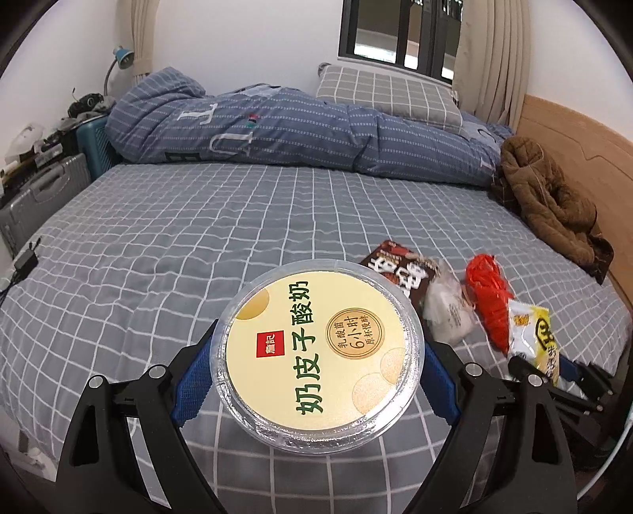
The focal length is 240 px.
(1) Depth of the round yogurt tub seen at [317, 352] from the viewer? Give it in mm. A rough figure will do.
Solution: 86
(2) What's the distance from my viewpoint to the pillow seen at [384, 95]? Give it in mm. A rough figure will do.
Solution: 770
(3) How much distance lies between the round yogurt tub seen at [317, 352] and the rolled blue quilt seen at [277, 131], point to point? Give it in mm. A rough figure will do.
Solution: 716
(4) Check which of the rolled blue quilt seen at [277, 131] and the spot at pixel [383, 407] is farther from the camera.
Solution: rolled blue quilt seen at [277, 131]
